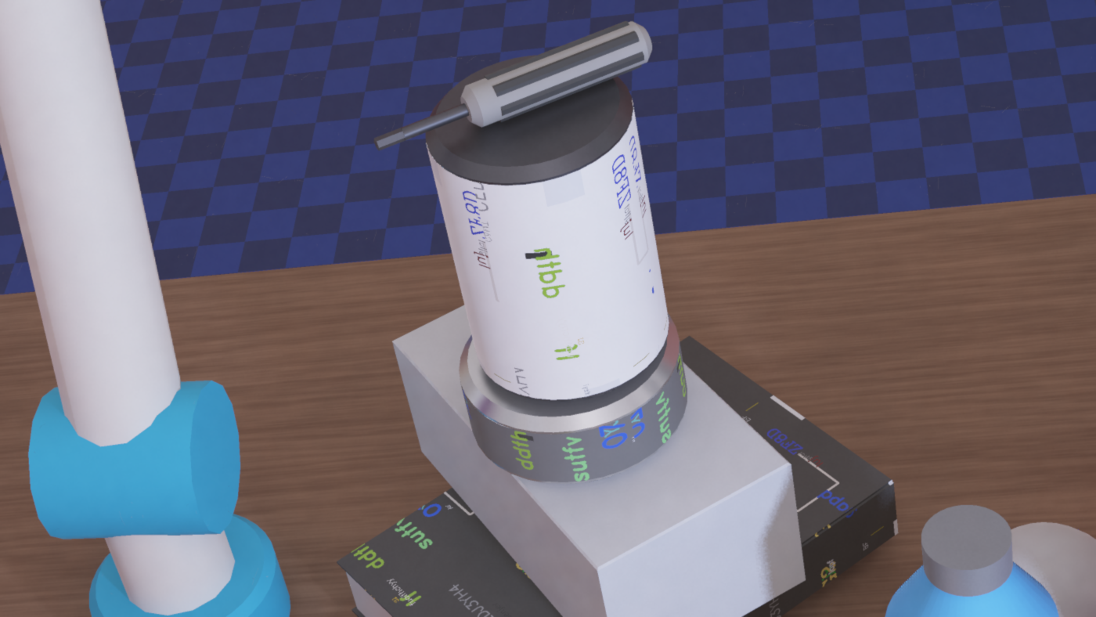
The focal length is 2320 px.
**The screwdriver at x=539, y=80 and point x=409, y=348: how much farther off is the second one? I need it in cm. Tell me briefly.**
Something like 14.8 cm.

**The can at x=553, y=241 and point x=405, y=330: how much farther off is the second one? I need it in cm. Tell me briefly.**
Something like 32.2 cm.

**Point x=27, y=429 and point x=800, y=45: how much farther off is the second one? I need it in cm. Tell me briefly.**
Something like 136.7 cm.

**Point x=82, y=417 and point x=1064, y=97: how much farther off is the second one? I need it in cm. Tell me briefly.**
Something like 143.7 cm.

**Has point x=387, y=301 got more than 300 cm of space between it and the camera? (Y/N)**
N

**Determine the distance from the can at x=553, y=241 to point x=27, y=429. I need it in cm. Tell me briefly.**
Just about 40.8 cm.

